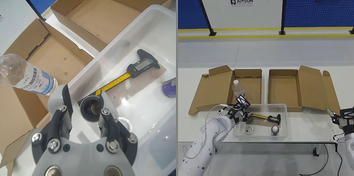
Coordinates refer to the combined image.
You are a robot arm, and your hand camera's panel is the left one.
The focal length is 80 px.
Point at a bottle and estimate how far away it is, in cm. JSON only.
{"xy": [19, 73], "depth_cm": 14.7}
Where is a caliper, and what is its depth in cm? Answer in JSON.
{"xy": [134, 70], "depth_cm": 19.5}
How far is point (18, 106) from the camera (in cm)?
21.5
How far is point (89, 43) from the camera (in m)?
0.261
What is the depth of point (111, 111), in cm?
9.8
